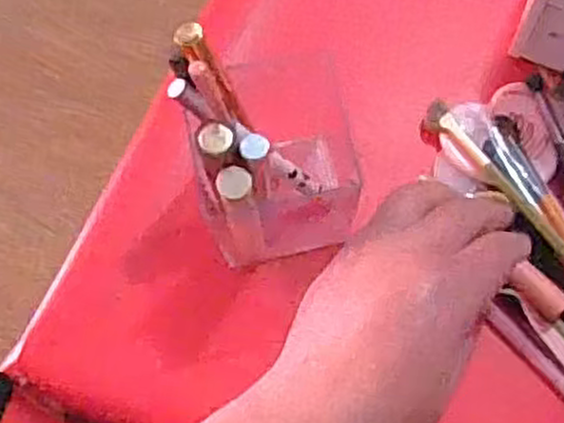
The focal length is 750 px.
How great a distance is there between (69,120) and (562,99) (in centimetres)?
62.9

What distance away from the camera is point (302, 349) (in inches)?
12.44

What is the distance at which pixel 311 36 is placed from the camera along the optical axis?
0.47 meters

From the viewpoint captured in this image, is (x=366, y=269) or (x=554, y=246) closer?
(x=366, y=269)

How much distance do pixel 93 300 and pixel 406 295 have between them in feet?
0.66

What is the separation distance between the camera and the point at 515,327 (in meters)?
0.41

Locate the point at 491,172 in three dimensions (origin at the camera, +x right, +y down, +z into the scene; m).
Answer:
(0.120, -0.022, 0.423)

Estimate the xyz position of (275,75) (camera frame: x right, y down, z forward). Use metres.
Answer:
(-0.003, -0.083, 0.459)

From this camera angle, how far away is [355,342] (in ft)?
1.00

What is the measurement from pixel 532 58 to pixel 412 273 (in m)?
0.21

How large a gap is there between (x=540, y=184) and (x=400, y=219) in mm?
130

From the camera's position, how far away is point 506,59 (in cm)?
46.2

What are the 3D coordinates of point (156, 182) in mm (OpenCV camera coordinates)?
(-72, -18, 443)

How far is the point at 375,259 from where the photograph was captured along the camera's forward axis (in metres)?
0.33

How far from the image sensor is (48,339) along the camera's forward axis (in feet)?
1.41

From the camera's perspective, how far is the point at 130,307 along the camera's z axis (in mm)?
430

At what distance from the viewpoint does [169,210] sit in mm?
438

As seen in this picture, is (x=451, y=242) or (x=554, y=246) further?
(x=554, y=246)

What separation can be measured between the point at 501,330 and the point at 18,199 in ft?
2.06

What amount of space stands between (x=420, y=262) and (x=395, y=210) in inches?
1.41
